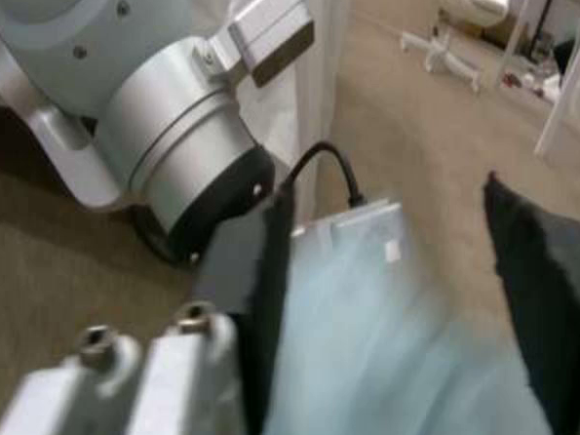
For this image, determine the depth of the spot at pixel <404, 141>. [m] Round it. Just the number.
1.97
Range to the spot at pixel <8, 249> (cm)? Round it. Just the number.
91
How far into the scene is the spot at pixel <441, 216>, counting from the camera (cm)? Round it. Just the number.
152
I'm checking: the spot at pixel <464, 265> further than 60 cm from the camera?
Yes
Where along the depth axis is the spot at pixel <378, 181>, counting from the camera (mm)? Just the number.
1581
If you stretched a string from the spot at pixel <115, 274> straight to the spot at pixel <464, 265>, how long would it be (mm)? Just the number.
915
